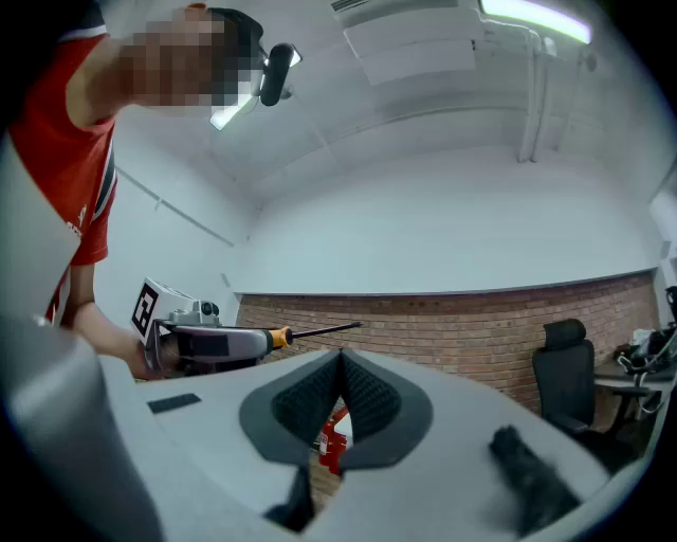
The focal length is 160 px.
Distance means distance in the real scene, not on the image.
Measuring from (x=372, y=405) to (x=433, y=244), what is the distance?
1.288m

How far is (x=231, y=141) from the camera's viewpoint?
1.634m

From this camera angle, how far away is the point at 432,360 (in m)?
0.937

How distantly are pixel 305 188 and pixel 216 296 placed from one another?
2071 mm

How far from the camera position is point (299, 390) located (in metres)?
0.064

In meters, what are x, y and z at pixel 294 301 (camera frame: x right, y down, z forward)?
(-0.500, 0.338, 1.683)

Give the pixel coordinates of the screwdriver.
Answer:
[314,332]

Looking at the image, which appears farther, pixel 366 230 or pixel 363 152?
pixel 363 152

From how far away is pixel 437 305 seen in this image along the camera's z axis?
106.8cm

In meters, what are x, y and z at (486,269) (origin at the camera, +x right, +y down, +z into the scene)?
(1.001, -0.005, 0.874)

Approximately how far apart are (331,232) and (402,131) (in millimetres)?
1440

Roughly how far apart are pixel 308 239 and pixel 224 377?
1762 millimetres

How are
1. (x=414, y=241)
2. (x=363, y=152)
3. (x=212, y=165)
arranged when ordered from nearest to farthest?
(x=414, y=241), (x=363, y=152), (x=212, y=165)

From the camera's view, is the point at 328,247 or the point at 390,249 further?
the point at 328,247

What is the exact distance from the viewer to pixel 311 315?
1.515 m

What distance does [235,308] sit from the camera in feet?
6.897

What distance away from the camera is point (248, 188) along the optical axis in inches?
96.32

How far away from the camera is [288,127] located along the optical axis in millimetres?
1527
